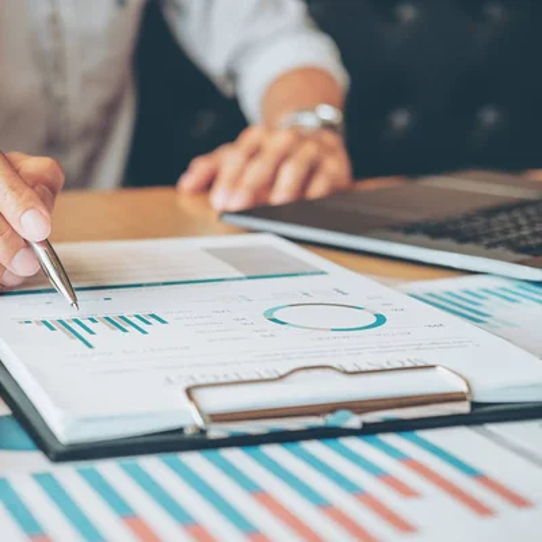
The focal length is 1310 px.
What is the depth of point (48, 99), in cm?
129.9
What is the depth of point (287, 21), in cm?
137.0
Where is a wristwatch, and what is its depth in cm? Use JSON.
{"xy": [315, 119], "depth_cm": 113.7}
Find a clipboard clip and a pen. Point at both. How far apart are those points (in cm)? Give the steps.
Clipboard clip: at (325, 400), depth ≈ 54.0 cm
Pen: at (38, 247), depth ≈ 65.8 cm
Gap across the image ≈ 14.3 cm
Depth gap = 65.8 - 54.0 = 11.8 cm
Straight-line distance = sqrt(gap across the image^2 + depth gap^2) = sqrt(14.3^2 + 11.8^2) = 18.5 cm
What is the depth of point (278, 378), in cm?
54.8
